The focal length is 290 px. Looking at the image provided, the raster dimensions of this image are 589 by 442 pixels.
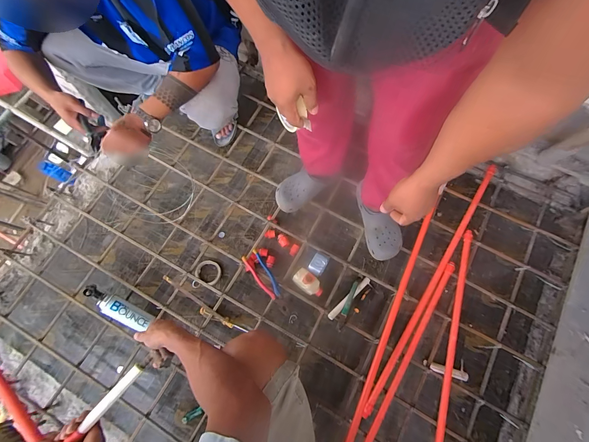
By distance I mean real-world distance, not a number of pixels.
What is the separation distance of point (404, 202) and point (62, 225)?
1378 mm

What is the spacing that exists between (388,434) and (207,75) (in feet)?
4.008

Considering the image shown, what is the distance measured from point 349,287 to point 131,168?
1.049 meters

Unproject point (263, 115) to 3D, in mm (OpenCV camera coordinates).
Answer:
(-130, -450, 1241)

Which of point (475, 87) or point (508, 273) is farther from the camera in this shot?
point (508, 273)

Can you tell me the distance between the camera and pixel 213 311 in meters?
1.022

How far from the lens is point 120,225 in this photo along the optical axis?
1.187 metres

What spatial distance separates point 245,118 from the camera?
4.065 ft

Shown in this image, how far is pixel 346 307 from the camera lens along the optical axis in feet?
3.241

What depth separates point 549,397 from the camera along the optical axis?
82.7 cm

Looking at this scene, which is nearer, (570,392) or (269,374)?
(269,374)

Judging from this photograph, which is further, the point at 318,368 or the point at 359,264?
the point at 359,264

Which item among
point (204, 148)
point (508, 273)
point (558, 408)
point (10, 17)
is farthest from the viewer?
point (204, 148)

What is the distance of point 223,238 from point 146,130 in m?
0.486

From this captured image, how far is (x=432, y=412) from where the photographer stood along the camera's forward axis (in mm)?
953

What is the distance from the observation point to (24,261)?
1.195 m

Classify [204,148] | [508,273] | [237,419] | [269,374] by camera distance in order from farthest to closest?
[204,148] > [508,273] > [269,374] > [237,419]

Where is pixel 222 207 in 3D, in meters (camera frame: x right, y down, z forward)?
(-0.294, -0.053, 1.184)

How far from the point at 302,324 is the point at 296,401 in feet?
1.519

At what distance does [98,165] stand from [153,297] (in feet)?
2.239

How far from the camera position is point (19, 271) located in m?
1.188

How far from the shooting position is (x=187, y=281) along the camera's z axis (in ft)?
3.500

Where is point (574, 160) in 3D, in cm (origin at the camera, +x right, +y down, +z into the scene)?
(95.0, -20.4, 99.1)
